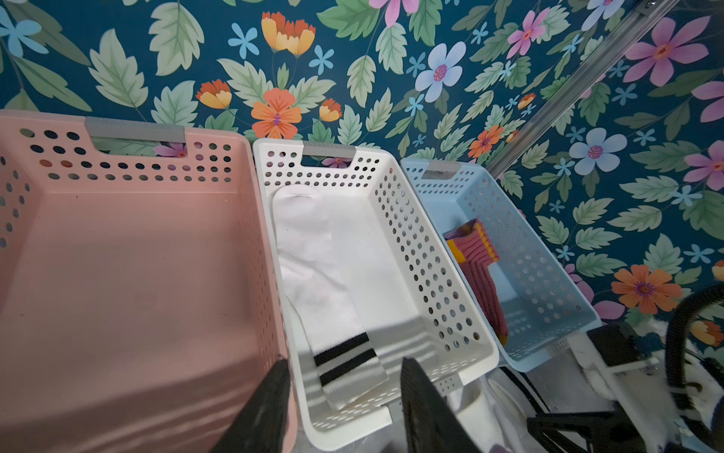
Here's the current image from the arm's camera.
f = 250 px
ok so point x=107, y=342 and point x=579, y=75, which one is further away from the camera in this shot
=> point x=579, y=75
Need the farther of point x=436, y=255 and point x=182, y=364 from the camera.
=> point x=436, y=255
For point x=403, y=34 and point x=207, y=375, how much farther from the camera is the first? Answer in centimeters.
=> 11.4 cm
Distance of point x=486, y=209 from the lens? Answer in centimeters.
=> 47.9 cm
